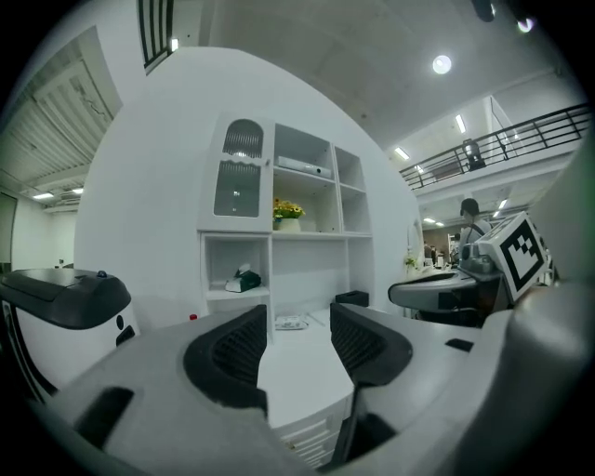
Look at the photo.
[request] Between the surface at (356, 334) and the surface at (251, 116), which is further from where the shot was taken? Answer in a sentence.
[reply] The surface at (251, 116) is further away.
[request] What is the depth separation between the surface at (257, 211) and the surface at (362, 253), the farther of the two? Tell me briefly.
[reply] Just about 40.5 cm.
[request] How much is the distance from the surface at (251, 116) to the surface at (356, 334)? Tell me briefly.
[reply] roughly 92.1 cm
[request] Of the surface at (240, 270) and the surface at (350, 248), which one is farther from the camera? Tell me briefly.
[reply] The surface at (350, 248), I'd say.
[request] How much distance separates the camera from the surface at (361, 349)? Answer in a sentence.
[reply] Its depth is about 6.0 cm.
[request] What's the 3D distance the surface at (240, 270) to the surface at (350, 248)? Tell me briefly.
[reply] Looks like 83.0 cm.
